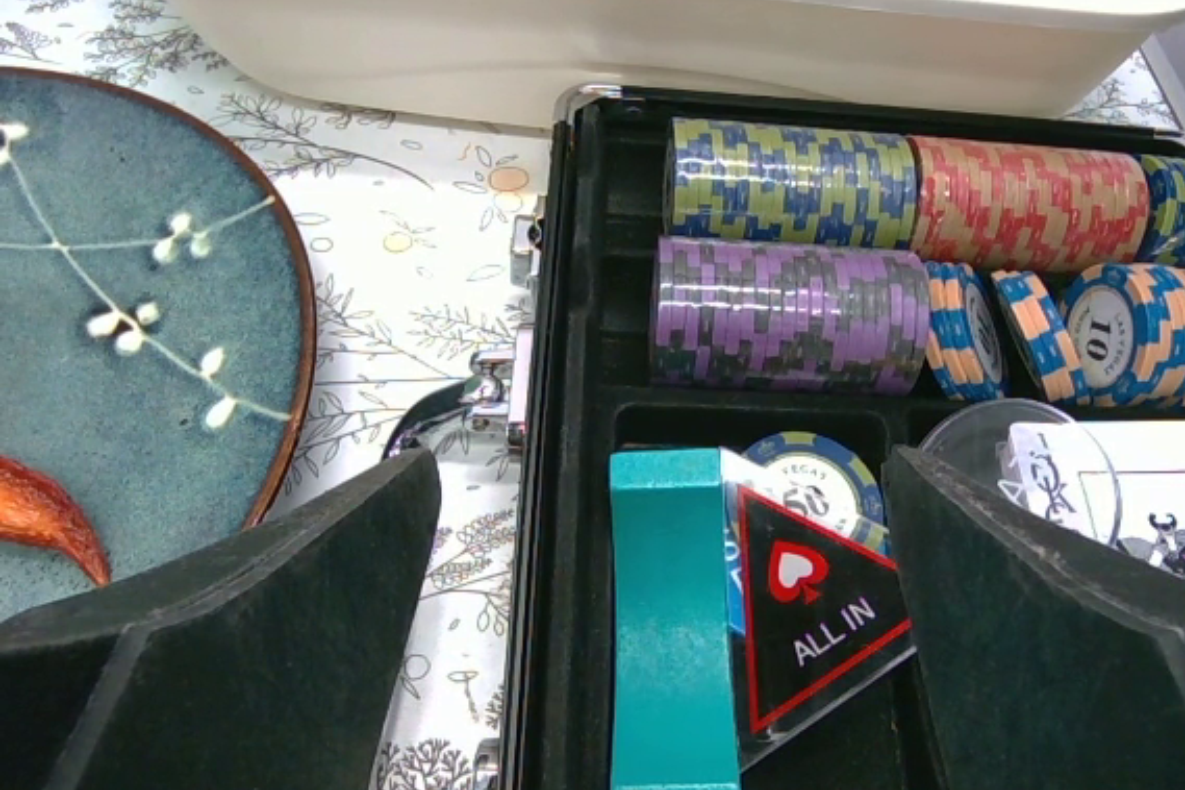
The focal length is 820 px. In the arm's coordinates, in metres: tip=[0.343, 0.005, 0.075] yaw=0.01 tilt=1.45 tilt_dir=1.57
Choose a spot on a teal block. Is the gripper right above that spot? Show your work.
Teal block: at (673, 734)
Where the gripper would land: (645, 535)
Offset right in the image ≈ 0.007 m
Offset up in the image ≈ -0.038 m
Image right, in the arm's axes = (cos(yaw), sin(yaw)) = (cos(0.01), sin(0.01)) = (1.000, 0.010)
Image up, in the arm's axes = (-sin(yaw), cos(yaw)) = (-0.010, 1.000)
Move = offset right × image right + offset up × image up = 0.007 × (1.000, 0.010) + (-0.038) × (-0.010, 1.000) = (0.007, -0.038) m
Goal = tip + move = (0.343, 0.005) + (0.007, -0.038) = (0.350, -0.033) m
Length of the move = √(0.007² + (-0.038)²) = 0.039 m
Lined up (within 0.02 m)? 0.039 ≥ 0.02, so no
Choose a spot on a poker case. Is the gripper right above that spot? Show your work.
Poker case: at (863, 782)
Where the gripper would land: (645, 535)
Offset right in the image ≈ 0.051 m
Offset up in the image ≈ -0.045 m
Image right, in the arm's axes = (cos(yaw), sin(yaw)) = (cos(0.01), sin(0.01)) = (1.000, 0.010)
Image up, in the arm's axes = (-sin(yaw), cos(yaw)) = (-0.010, 1.000)
Move = offset right × image right + offset up × image up = 0.051 × (1.000, 0.010) + (-0.045) × (-0.010, 1.000) = (0.051, -0.044) m
Goal = tip + move = (0.343, 0.005) + (0.051, -0.044) = (0.394, -0.039) m
Length of the move = √(0.051² + (-0.044)²) = 0.067 m
Lined up (within 0.02 m)? 0.067 ≥ 0.02, so no
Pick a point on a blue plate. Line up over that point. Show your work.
Blue plate: at (163, 422)
Where the gripper would land: (645, 535)
Offset right in the image ≈ -0.118 m
Offset up in the image ≈ 0.030 m
Image right, in the arm's axes = (cos(yaw), sin(yaw)) = (cos(0.01), sin(0.01)) = (1.000, 0.010)
Image up, in the arm's axes = (-sin(yaw), cos(yaw)) = (-0.010, 1.000)
Move = offset right × image right + offset up × image up = -0.118 × (1.000, 0.010) + 0.030 × (-0.010, 1.000) = (-0.118, 0.029) m
Goal = tip + move = (0.343, 0.005) + (-0.118, 0.029) = (0.225, 0.034) m
Length of the move = √((-0.118)² + 0.029²) = 0.122 m
Lined up to begin with (within 0.02 m)? 0.122 ≥ 0.02, so no
